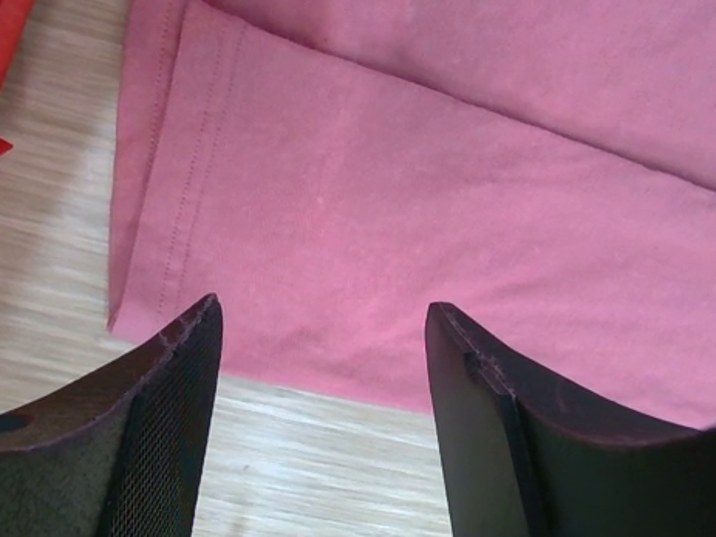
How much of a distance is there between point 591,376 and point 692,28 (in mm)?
144

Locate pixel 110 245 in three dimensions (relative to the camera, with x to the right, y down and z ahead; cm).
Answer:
(-9.7, -0.9, 23.5)

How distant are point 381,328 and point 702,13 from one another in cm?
16.3

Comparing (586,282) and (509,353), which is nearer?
(509,353)

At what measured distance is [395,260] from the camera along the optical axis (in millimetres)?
241

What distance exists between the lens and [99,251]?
23.8 cm

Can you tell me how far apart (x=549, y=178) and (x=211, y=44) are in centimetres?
13.2

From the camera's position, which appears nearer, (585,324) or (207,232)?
(207,232)

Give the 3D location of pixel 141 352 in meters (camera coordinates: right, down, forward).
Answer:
(-0.039, 0.015, 0.109)

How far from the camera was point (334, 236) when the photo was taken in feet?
0.771

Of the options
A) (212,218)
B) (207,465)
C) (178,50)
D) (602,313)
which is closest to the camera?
(178,50)

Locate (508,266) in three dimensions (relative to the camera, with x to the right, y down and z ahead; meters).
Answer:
(0.060, -0.001, 0.244)

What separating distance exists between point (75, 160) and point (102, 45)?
0.145ft

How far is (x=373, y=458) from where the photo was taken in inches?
11.34

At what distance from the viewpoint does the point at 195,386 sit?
12.1cm

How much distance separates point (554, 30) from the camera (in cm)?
20.6

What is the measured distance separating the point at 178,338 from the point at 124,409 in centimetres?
3.5

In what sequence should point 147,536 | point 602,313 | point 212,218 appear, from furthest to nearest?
1. point 602,313
2. point 212,218
3. point 147,536

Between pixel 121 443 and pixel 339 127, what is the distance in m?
0.159

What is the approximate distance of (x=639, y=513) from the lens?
0.183ft

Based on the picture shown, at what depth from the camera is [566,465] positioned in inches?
2.57

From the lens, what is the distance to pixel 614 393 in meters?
0.273

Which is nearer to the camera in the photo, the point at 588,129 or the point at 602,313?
the point at 588,129
